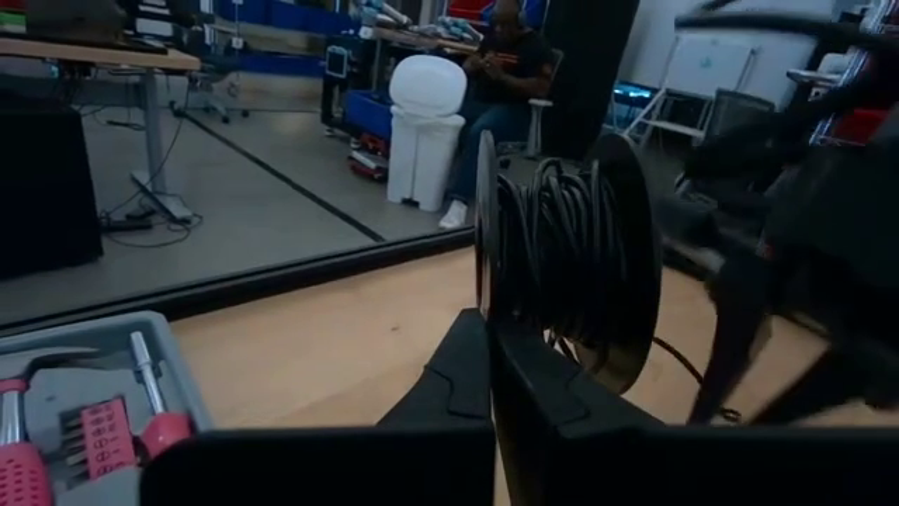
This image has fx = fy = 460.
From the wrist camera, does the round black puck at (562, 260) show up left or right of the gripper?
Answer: right
